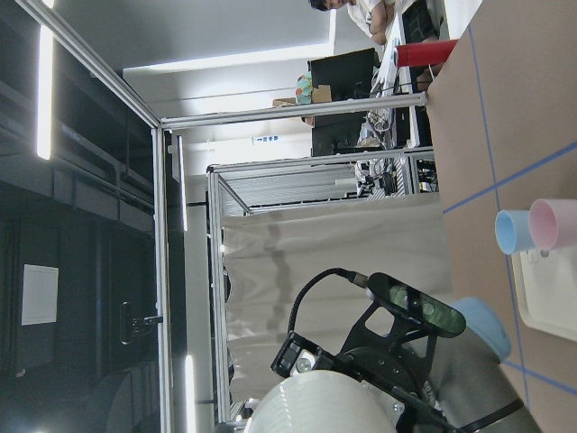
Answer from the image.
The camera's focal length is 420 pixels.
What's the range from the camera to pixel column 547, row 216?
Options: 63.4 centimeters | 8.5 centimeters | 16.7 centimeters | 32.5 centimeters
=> 63.4 centimeters
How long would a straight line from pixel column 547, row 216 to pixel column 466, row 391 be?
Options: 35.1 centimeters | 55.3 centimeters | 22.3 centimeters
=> 35.1 centimeters
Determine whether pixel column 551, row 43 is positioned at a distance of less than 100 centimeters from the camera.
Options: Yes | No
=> Yes
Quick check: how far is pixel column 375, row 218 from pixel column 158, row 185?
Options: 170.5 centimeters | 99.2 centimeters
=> 99.2 centimeters
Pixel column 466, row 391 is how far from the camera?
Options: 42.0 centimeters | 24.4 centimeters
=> 42.0 centimeters
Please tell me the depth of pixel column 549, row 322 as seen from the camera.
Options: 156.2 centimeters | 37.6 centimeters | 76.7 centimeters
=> 76.7 centimeters
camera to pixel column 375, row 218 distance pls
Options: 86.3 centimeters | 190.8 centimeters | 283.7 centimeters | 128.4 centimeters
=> 190.8 centimeters
